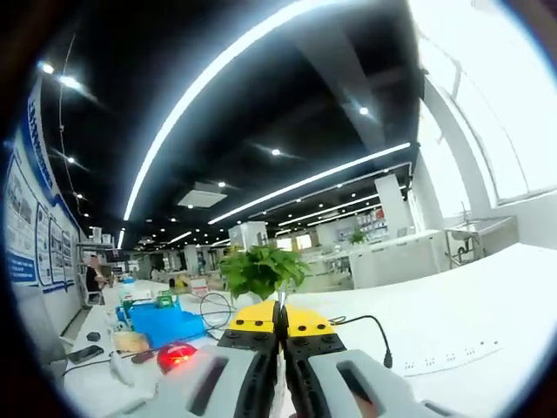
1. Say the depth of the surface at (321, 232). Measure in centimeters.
479.9 centimeters
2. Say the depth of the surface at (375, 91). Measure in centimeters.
205.3 centimeters
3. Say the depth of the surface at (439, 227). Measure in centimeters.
320.8 centimeters
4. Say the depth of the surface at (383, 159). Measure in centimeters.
398.7 centimeters
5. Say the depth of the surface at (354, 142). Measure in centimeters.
324.3 centimeters
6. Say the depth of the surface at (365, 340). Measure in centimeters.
35.2 centimeters
